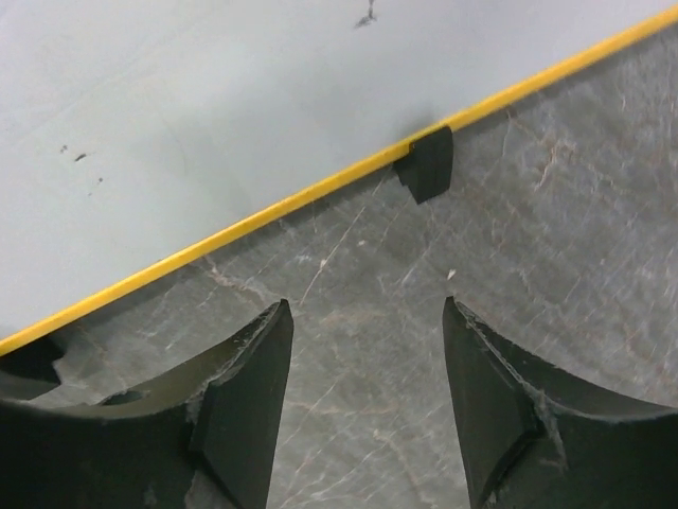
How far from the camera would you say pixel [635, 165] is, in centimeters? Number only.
18.0

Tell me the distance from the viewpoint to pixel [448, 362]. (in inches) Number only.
5.3

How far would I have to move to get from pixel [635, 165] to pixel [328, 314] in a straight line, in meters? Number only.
0.141

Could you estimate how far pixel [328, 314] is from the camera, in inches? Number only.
7.5

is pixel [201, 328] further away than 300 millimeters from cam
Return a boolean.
false

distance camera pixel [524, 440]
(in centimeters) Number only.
6.4

